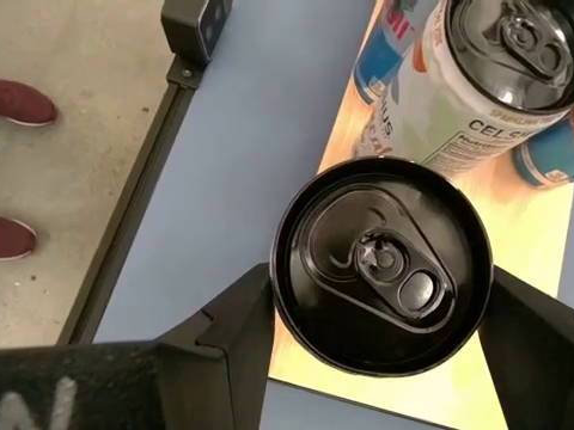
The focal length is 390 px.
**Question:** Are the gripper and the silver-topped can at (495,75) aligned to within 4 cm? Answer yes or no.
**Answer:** no

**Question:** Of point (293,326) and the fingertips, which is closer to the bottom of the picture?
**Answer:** point (293,326)

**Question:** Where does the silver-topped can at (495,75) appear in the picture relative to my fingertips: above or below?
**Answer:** above

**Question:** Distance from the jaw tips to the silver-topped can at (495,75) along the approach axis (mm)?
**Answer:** 31 mm

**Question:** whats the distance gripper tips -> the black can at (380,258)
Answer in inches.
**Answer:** 0.7 in

